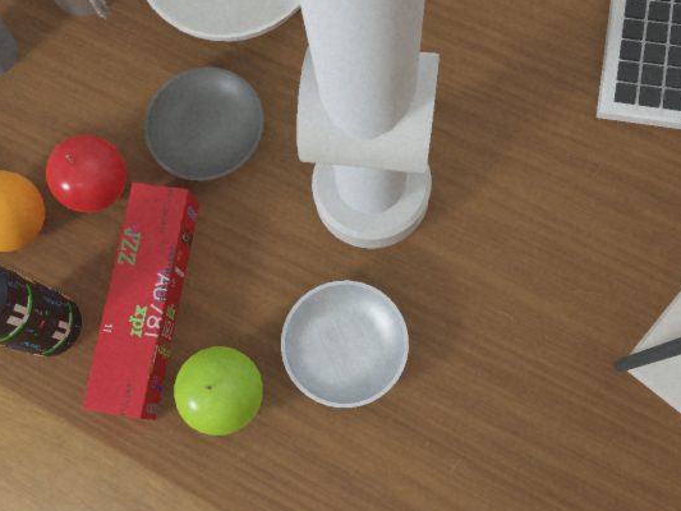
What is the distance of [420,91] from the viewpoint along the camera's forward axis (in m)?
0.433

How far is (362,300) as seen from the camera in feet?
1.958

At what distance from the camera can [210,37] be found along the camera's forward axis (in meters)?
0.622

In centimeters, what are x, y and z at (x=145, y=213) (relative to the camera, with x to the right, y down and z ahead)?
(-15.3, -3.2, 59.3)

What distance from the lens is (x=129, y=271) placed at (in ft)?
1.909

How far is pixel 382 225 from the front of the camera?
1.920ft

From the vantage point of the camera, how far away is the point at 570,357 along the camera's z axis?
589mm

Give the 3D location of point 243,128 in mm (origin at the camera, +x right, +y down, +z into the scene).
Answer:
(-82, -107, 644)

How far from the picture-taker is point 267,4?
67.1 cm

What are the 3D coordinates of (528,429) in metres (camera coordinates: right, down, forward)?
(0.142, 0.132, 0.577)

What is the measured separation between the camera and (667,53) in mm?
630

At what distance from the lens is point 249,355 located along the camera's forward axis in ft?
1.973
